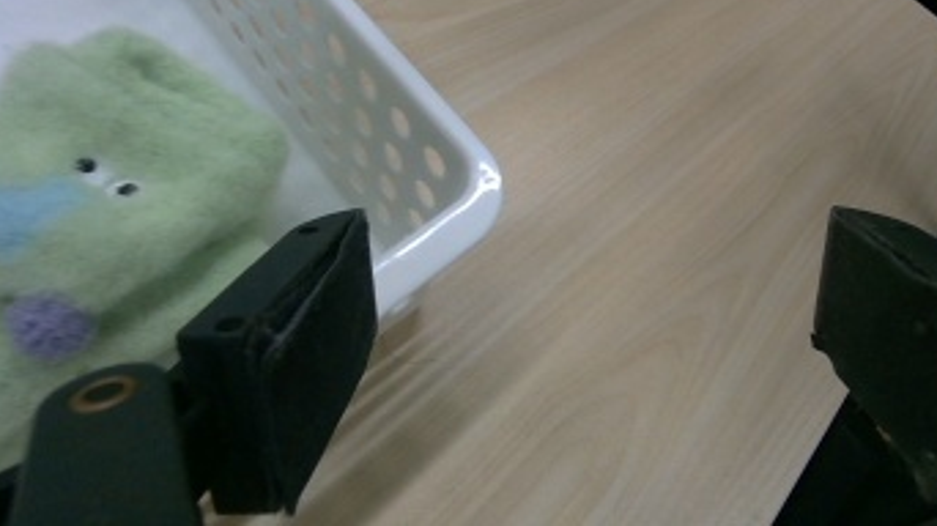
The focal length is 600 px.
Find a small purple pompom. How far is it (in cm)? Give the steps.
Location: (53, 327)
Endpoints: (50, 297), (50, 360)
Size in the image = 360 - 297 = 63 px
Real size ≈ 1.4 cm
Depth = focal length · real size / size in the image = 600 · 1.4 / 63 = 13.3 cm
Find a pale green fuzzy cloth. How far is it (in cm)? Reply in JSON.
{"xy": [130, 160], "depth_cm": 15.7}
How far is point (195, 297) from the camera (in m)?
0.156
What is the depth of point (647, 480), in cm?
19.5
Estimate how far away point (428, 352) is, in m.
0.197
